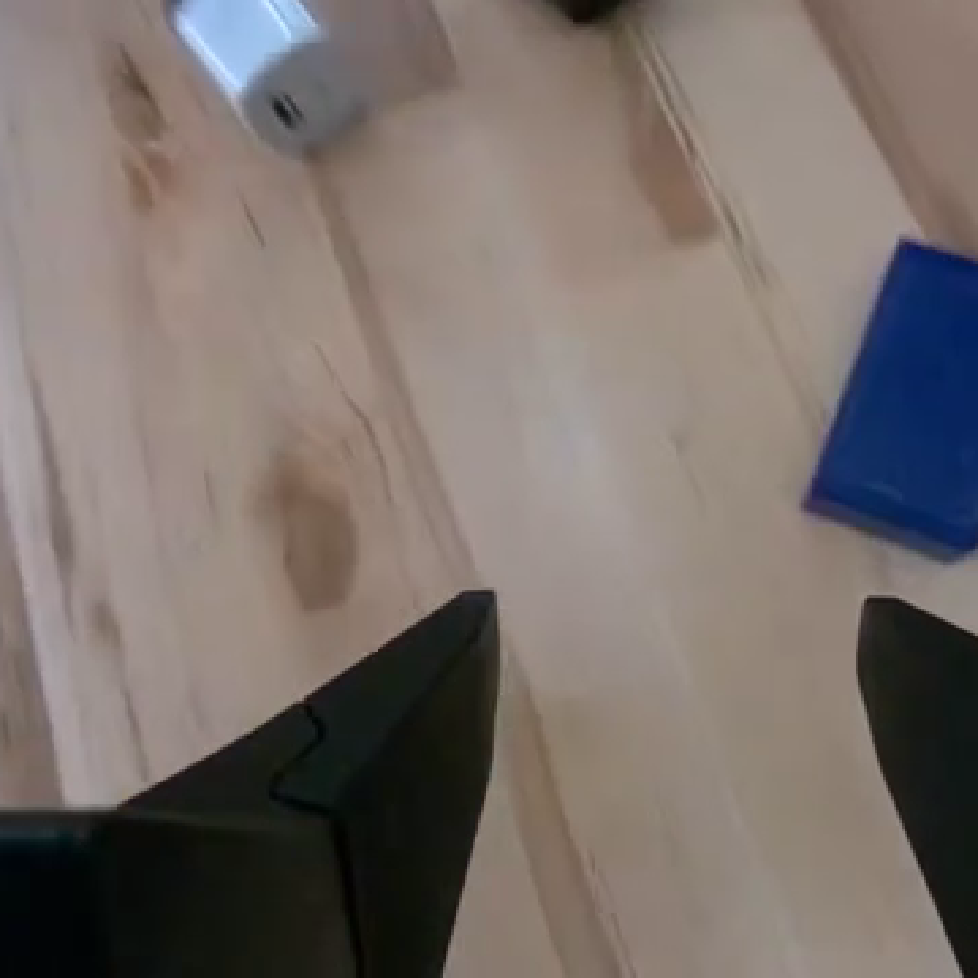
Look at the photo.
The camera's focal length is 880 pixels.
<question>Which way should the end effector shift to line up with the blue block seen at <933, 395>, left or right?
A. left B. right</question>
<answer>B. right</answer>
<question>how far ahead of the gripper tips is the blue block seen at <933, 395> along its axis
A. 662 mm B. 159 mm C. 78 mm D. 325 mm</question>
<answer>C. 78 mm</answer>
